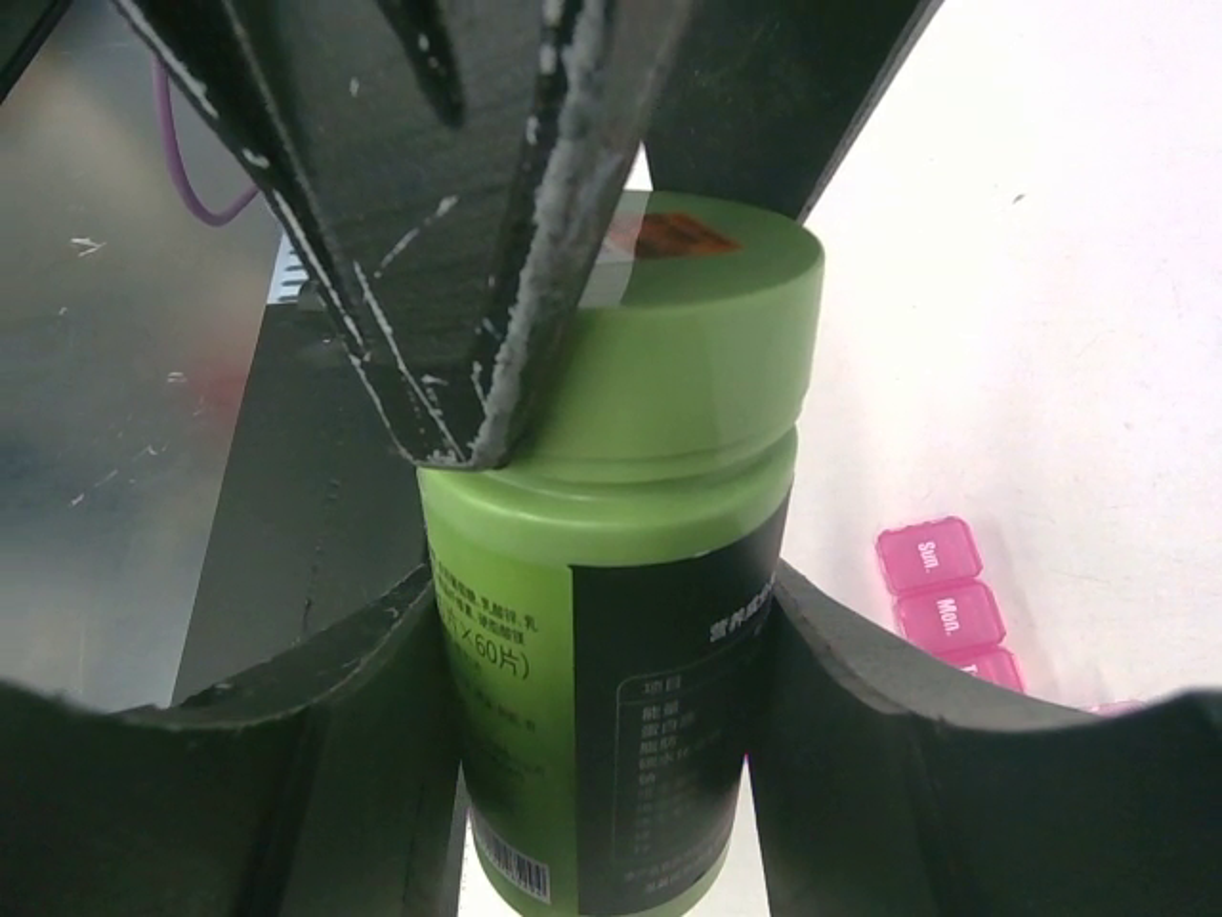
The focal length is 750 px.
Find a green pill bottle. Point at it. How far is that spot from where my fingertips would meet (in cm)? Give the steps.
Where the fingertips would meet: at (606, 556), depth ≈ 14.9 cm
Green pill bottle: at (604, 568), depth ≈ 8.5 cm
Forward = object depth - fingertip depth = 8.5 - 14.9 = -6.4 cm
Right of the fingertips ≈ 0.0 cm
Down from the fingertips ≈ -0.6 cm
Distance = √(forward² + right² + down²) = √((-6.4)² + 0.0² + (-0.6)²) = 6.4 cm
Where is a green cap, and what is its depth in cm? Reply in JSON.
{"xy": [680, 381], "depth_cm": 7.5}
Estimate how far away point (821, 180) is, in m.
0.10
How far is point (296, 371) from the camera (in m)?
0.43
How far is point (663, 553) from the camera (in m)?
0.09
